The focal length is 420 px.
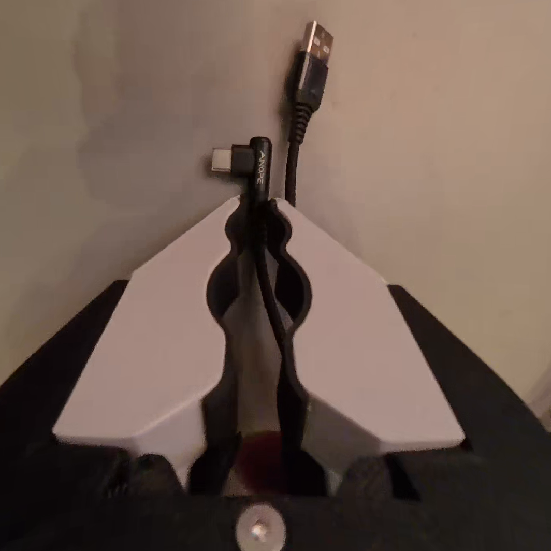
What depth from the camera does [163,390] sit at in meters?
0.071

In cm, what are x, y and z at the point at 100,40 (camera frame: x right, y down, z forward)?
(-6.3, -8.4, 14.0)

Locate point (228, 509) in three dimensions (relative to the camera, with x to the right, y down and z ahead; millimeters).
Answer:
(-6, 29, 54)

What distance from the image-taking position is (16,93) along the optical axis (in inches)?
5.34

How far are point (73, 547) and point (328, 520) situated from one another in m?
0.030

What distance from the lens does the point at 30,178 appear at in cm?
13.8

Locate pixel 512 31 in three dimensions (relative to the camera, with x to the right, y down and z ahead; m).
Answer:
(0.099, -0.103, 0.172)

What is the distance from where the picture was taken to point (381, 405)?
0.234ft

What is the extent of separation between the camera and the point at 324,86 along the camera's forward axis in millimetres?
151

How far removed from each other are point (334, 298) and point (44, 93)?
4.89 inches

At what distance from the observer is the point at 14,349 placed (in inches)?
5.54

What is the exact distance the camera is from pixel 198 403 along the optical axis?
0.070m

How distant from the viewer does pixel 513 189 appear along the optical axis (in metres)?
0.176

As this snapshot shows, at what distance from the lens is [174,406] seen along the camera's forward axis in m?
0.069
